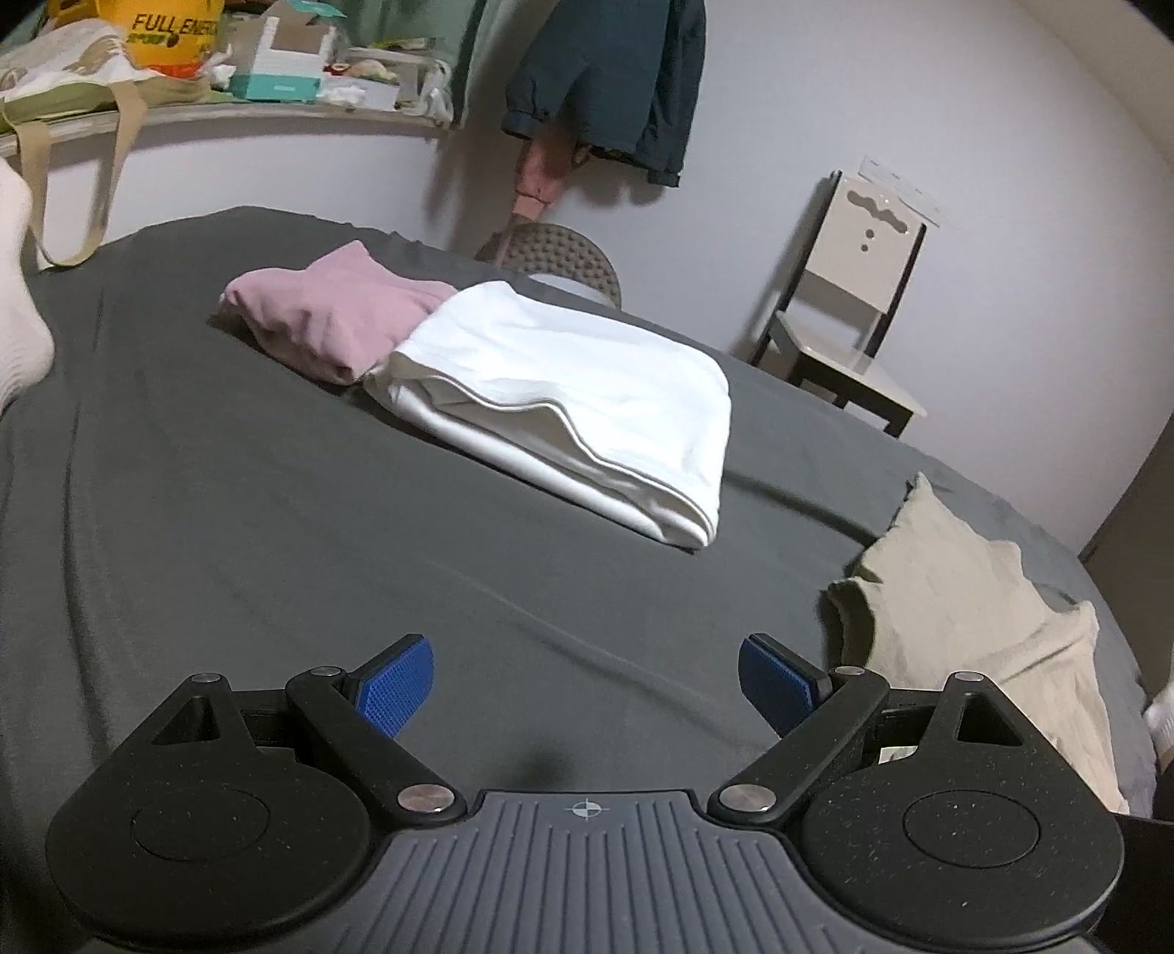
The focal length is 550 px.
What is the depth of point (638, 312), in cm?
165.6
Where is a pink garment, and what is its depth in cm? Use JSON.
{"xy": [332, 319], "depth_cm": 30.1}
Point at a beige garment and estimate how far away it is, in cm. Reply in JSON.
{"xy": [935, 601], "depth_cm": 35.7}
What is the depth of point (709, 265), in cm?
153.8
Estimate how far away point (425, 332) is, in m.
0.30
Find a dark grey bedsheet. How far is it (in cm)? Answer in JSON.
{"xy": [197, 508], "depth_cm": 20.5}
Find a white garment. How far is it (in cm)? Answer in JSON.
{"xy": [613, 415], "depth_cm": 32.5}
